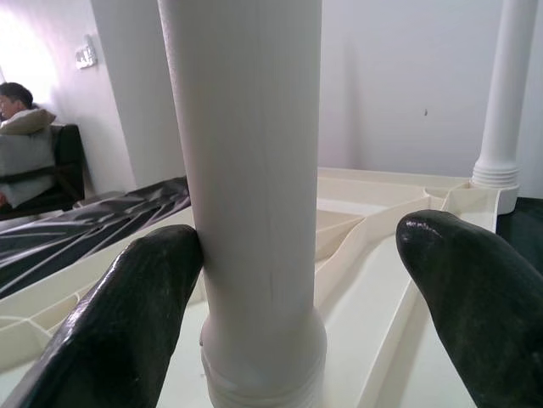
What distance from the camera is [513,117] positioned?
0.414m

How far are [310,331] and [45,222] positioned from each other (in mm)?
581

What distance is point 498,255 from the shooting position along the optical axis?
6.8 centimetres

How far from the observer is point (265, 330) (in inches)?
3.64

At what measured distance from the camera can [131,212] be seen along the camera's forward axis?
52.9 centimetres

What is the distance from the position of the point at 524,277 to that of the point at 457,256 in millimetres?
13

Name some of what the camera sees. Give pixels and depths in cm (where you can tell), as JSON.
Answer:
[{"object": "leg", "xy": [254, 171], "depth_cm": 7.8}, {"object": "person", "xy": [25, 127]}]

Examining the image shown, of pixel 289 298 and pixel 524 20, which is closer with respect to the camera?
pixel 289 298

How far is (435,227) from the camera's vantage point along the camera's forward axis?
8.4 cm

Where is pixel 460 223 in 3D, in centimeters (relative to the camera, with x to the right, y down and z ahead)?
(4.5, 0.7, 8.2)

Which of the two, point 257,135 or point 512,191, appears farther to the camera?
point 512,191

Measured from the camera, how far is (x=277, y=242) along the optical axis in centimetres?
8.6

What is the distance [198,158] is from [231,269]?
30 mm

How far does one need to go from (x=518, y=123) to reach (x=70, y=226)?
62.8cm

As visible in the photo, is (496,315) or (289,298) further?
(289,298)

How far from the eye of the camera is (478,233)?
0.248 ft

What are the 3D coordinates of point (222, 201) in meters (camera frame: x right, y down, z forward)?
(-0.012, 0.002, 0.083)

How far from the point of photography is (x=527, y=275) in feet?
0.206
